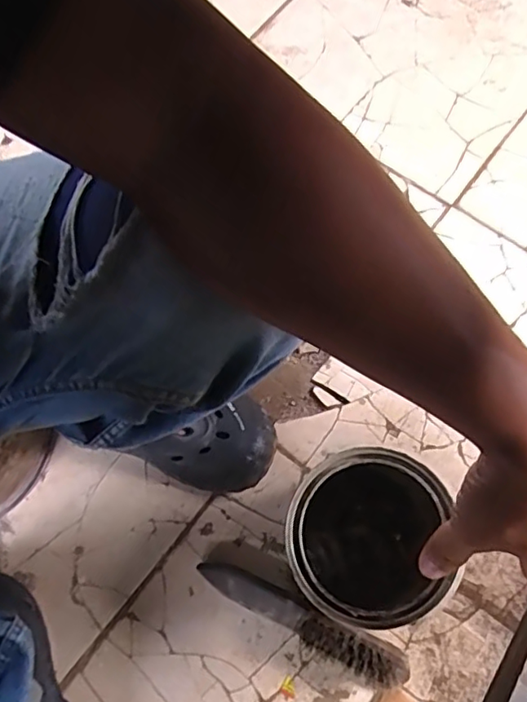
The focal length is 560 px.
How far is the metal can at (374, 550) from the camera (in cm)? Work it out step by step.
Edge pixels: (373, 446), (373, 630)
Real span parallel to the image plane ≈ 18.3 cm
Span in the image = 630 − 446 = 184 px
Depth = focal length × real span / span in the image = 560 × 18.3 / 184 = 55.7 cm
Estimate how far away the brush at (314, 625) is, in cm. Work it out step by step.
Edge pixels: (196, 565), (407, 679)
Real span parallel to the image plane ≈ 25.1 cm
Span in the image = √((407 − 196)² + (679 − 565)²) = 240 px
Depth = focal length × real span / span in the image = 560 × 25.1 / 240 = 58.6 cm
